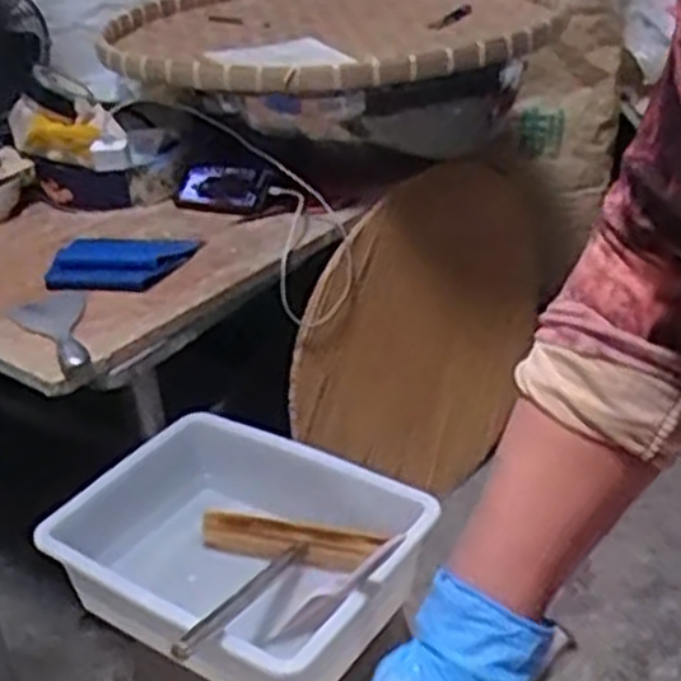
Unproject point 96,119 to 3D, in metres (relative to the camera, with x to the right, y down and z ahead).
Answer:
(-0.363, -0.329, 1.484)

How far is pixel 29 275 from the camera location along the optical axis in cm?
130.0

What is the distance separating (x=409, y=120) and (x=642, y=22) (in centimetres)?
84.9

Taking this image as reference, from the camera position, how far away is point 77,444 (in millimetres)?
1634

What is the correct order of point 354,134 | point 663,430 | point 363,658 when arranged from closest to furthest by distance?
point 663,430 < point 363,658 < point 354,134

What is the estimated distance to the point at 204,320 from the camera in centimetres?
124.3

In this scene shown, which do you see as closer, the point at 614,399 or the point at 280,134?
the point at 614,399

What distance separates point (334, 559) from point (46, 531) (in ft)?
1.014

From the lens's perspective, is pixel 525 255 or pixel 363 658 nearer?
pixel 363 658

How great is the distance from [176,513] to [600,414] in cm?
82.7

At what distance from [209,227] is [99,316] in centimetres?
26.1

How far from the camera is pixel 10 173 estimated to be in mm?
1486

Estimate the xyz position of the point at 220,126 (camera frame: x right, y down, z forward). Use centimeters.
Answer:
(-18.7, -33.4, 157.1)

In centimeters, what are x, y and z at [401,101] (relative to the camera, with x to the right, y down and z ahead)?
(8.7, -34.2, 145.1)

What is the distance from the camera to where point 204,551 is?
116.9cm

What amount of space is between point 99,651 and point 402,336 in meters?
0.652

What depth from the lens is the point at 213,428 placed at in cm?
124.0

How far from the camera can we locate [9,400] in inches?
57.02

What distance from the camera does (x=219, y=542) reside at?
1170 mm

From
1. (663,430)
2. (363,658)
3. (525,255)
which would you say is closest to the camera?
(663,430)

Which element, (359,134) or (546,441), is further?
(359,134)

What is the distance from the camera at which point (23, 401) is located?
148.0 centimetres

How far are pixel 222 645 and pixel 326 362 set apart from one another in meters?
0.573
